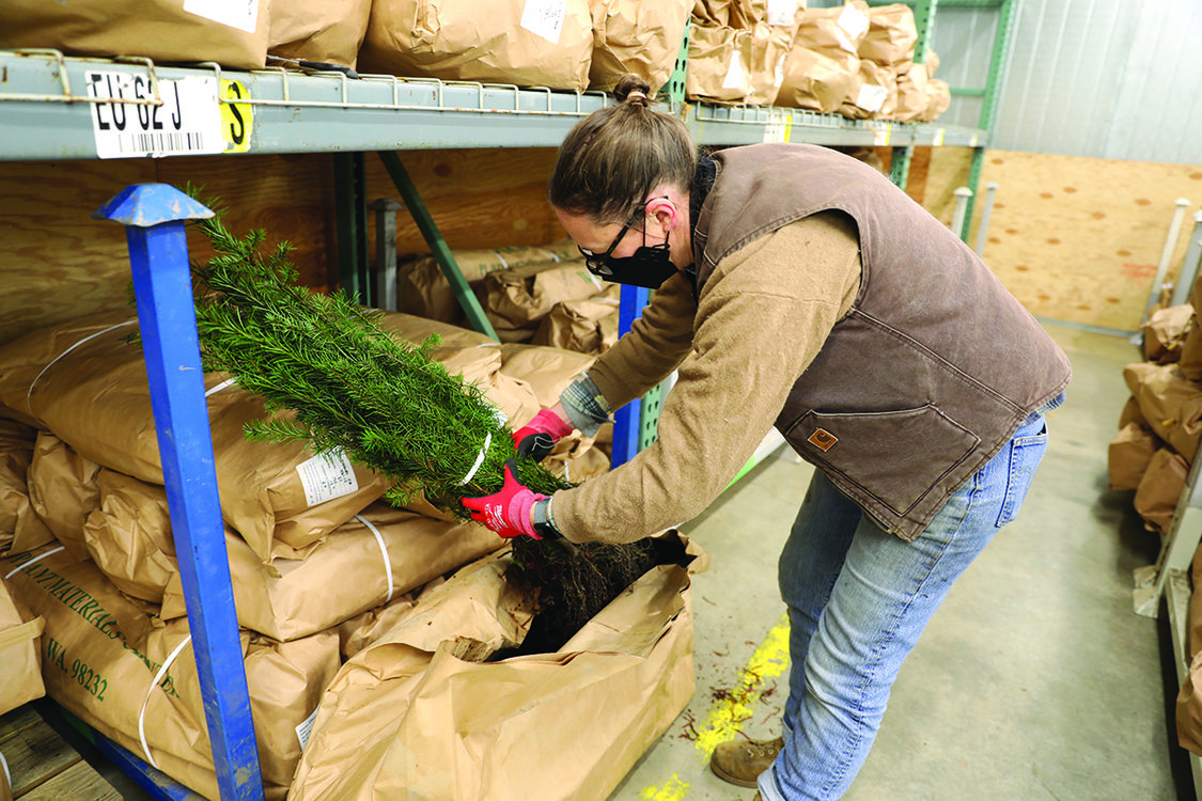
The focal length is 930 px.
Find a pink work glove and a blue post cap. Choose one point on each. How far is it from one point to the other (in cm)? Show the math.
Pink work glove: at (506, 507), depth ≈ 139.8 cm
Blue post cap: at (151, 205), depth ≈ 105.5 cm
Offset across the image ≈ 52.9 cm
Depth offset = 139.8 − 105.5 = 34.3 cm
Total distance = √(offset across the image² + depth offset²) = √(52.9² + 34.3²) = 63.0 cm
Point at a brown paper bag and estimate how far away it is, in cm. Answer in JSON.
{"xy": [280, 582], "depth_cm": 148.7}
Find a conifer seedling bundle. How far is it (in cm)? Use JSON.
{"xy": [387, 413], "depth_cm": 141.5}
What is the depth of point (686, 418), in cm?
119.4
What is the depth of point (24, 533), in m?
1.70
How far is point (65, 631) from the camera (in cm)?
158.7
